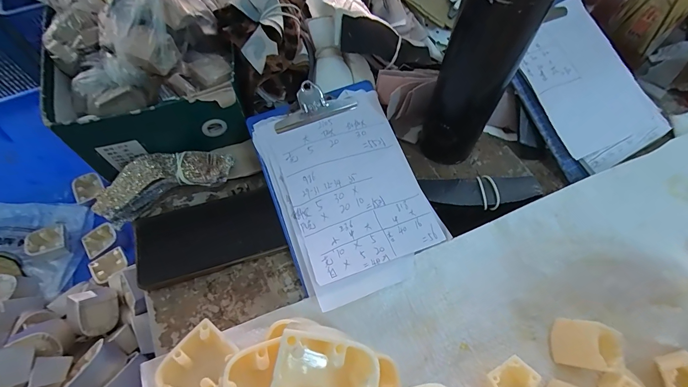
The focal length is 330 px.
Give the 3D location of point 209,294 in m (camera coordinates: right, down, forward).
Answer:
(-0.130, 0.097, 0.316)

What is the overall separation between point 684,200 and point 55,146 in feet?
3.020

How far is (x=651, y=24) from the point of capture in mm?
408

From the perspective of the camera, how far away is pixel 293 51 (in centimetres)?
34.2

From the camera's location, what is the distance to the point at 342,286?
0.299 m

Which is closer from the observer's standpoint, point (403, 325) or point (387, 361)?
point (387, 361)

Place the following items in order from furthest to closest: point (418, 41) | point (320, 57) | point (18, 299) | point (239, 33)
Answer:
1. point (18, 299)
2. point (418, 41)
3. point (320, 57)
4. point (239, 33)

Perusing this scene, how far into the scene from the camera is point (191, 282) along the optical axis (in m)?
0.322

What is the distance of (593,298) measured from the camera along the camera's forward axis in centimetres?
30.3

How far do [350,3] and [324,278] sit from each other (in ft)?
0.982

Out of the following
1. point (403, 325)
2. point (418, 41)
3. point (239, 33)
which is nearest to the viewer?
point (403, 325)

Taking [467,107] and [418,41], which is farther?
[418,41]

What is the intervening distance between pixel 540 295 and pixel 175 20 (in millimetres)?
437

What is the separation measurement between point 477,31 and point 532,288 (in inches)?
9.25

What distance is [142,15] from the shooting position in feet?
1.038

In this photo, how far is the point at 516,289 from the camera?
1.023ft

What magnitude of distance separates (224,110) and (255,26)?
9.3 centimetres

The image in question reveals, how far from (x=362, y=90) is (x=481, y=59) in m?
0.135

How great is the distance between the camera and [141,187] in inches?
13.38

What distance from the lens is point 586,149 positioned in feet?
1.229

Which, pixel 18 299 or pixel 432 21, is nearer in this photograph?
pixel 432 21

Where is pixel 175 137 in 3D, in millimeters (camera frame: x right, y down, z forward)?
(-181, -60, 354)

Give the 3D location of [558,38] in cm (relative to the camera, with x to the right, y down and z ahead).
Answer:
(26.5, -19.2, 40.7)
